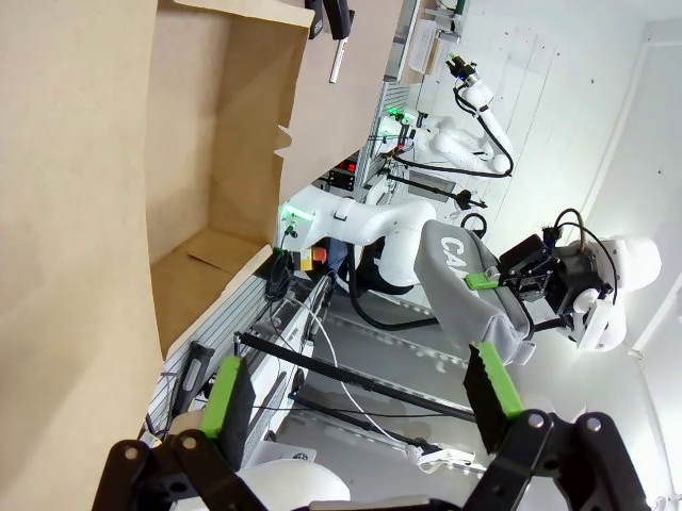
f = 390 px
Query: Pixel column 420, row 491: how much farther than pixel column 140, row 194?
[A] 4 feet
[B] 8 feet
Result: B
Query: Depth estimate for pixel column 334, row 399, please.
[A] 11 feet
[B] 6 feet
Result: A
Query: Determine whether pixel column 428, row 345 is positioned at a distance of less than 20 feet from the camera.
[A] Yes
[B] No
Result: A
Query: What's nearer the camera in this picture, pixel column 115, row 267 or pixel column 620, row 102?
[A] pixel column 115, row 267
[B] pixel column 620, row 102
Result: A
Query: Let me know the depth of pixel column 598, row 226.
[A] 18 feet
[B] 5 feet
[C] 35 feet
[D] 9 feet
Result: D
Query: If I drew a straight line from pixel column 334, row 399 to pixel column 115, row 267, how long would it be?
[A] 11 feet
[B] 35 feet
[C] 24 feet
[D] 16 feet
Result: A
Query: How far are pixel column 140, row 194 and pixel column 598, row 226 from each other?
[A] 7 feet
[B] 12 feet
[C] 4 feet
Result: B
